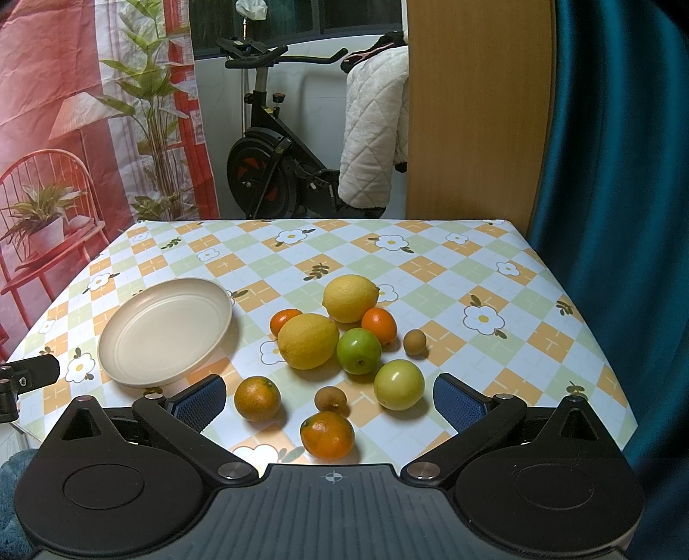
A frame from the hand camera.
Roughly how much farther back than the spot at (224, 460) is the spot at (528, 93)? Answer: 37.5 cm
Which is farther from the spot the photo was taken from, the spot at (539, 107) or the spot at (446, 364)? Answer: the spot at (539, 107)
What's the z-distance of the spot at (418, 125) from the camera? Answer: 61.9 cm
